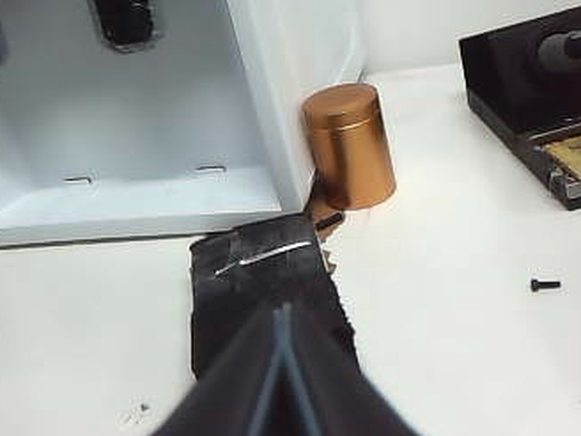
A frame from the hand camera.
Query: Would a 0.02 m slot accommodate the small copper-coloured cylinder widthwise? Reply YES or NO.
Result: NO
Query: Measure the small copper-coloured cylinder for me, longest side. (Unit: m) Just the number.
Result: 0.074
